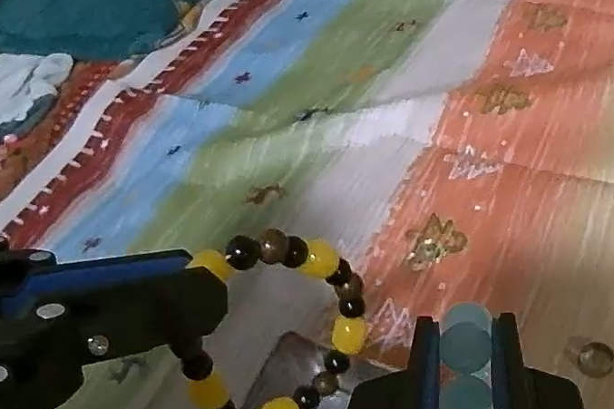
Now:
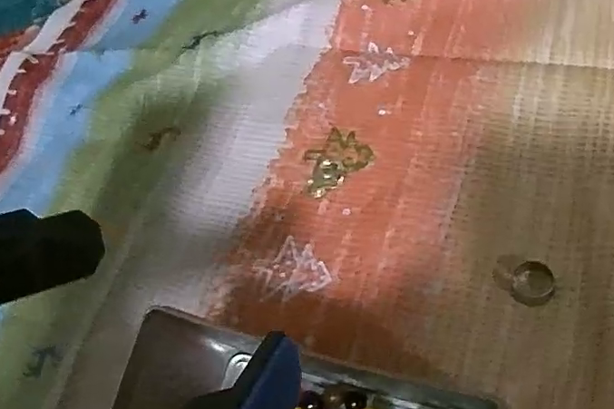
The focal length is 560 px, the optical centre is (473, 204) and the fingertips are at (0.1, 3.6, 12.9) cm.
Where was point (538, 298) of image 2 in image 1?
[599, 372]
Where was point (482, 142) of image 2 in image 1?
[561, 244]
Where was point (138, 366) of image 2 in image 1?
[263, 381]
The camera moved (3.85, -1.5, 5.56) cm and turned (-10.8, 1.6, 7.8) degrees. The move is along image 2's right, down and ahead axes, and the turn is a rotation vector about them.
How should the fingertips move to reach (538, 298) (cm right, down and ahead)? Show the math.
Match in image 1: (599, 372)
Lens distortion: too large to triangulate
Depth by eye ≈ 23.9 cm
Right of the camera = (x - centre x) × depth / focal length = (538 - 473) × 23.9 / 560 = 2.8 cm
Down from the camera = (y - centre y) × depth / focal length = (298 - 204) × 23.9 / 560 = 4.0 cm
From the fingertips = (right, down, depth) - fingertips = (2.8, 4.0, 23.9) - (0.1, 3.6, 12.9) = (2.7, 0.4, 11.0) cm
Would closing now pinch that exact spot? no
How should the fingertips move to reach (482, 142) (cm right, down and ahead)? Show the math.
Match in image 1: (561, 244)
Lens distortion: small
Corrected for the turn = (561, 244) rotated by (10.8, -1.6, -7.8) degrees = (543, 127)
Parallax in x = 543 - 482 = 61 px
Pixels from centre = 543 - 473 = 70 px
Depth = (focal length × move right - pixels from centre × move ahead) / parallax = (560 × 3.85 - 70 × 5.56) / 61 = (2156 - 389.2) / 61 = 1766.8 / 61 = 29.0 cm
Right of the camera = (x - centre x) × depth / focal length = (482 - 473) × 29.0 / 560 = 0.5 cm
Down from the camera = (y - centre y) × depth / focal length = (142 - 204) × 29.0 / 560 = -3.2 cm
From the fingertips = (right, down, depth) - fingertips = (0.5, -3.2, 29.0) - (0.1, 3.6, 12.9) = (0.4, -6.8, 16.1) cm
Would closing now pinch that exact spot? no
